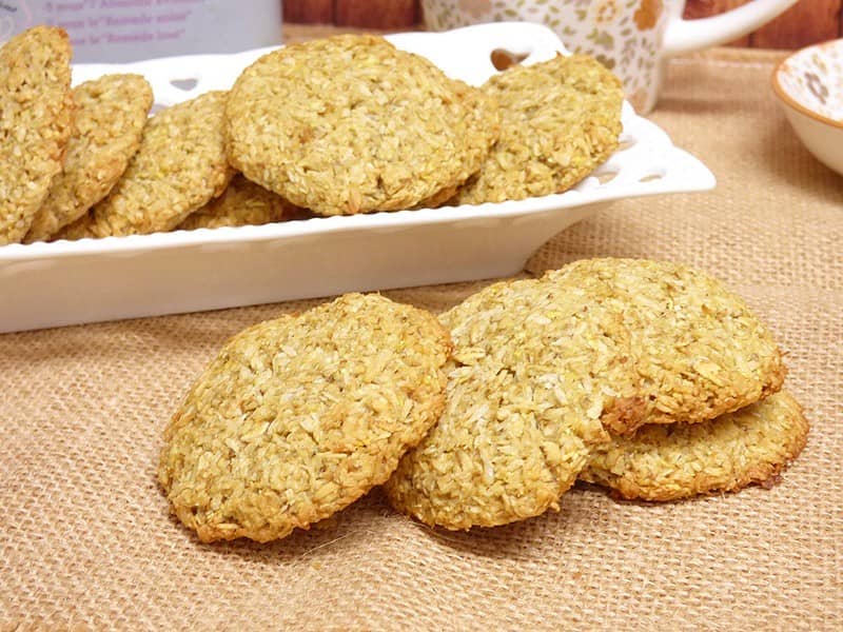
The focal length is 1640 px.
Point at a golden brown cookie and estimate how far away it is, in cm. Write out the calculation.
Position in the image: (304, 416)
Opposite edges: (173, 507), (438, 323)
Span in pixels = √((438 - 173)² + (507 - 323)²) = 323 px
Actual span ≈ 7.7 cm
Depth = focal length · actual span / span in pixels = 1640 · 7.7 / 323 = 39.1 cm
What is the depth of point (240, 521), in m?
0.388
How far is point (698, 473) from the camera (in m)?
0.407
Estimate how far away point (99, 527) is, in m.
0.407
